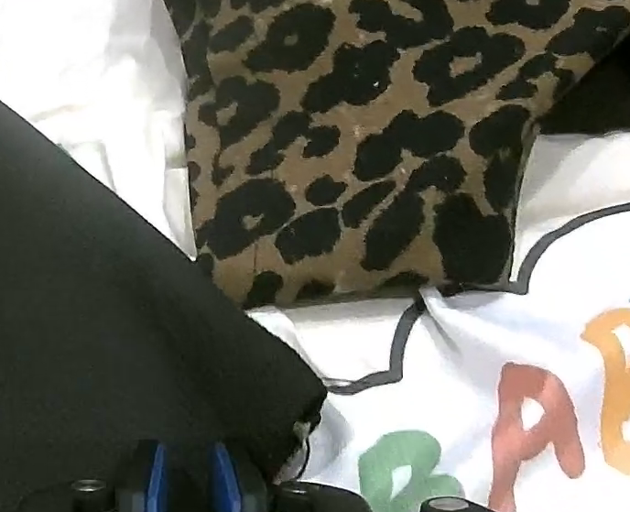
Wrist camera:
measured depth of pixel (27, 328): 189 millimetres
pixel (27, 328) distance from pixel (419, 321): 115 millimetres
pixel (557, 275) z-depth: 191 millimetres
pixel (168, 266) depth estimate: 182 millimetres
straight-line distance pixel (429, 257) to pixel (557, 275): 43 millimetres
